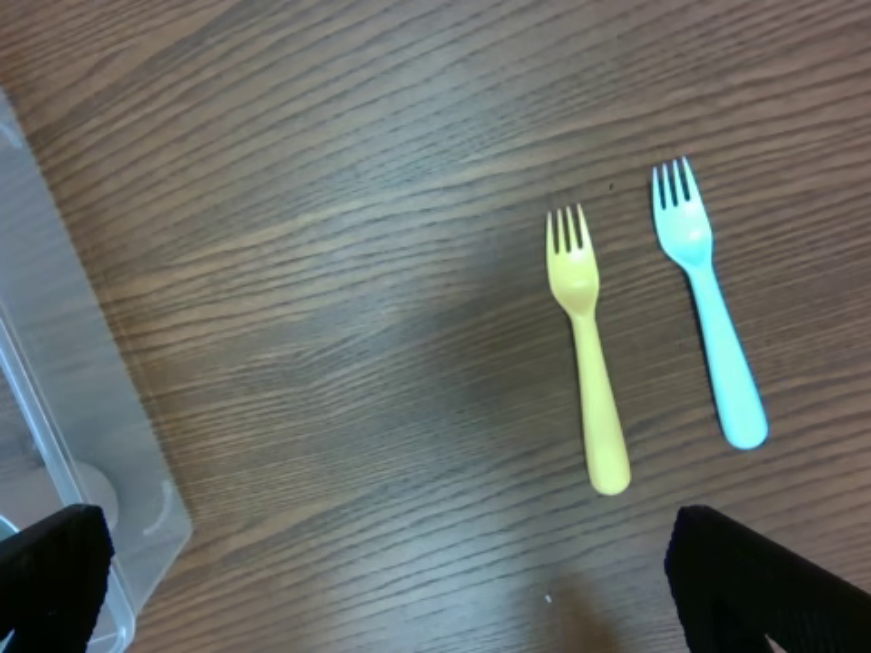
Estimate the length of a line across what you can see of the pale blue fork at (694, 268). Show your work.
Real size ≈ 15.7 cm
Opposite edges: (664, 164), (748, 448)
Size in pixels = sqrt((748 - 664)^2 + (448 - 164)^2) = 296 px
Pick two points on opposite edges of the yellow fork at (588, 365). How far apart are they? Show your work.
Real size ≈ 15.8 cm
Opposite edges: (562, 210), (610, 494)
Size in pixels = sqrt((610 - 562)^2 + (494 - 210)^2) = 288 px
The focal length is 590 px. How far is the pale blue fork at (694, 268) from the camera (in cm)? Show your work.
Depth = focal length * real size / size in pixels = 590 * 15.7 / 296 = 31.3 cm
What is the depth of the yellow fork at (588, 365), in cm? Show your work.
Depth = focal length * real size / size in pixels = 590 * 15.8 / 288 = 32.4 cm
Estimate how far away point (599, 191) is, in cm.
30.8
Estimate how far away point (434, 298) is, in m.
0.327
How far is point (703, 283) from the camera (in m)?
0.301
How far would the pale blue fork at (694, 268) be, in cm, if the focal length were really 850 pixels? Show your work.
Depth = focal length * real size / size in pixels = 850 * 15.7 / 296 = 45.1 cm
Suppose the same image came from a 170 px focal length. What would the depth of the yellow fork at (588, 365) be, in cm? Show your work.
Depth = focal length * real size / size in pixels = 170 * 15.8 / 288 = 9.3 cm
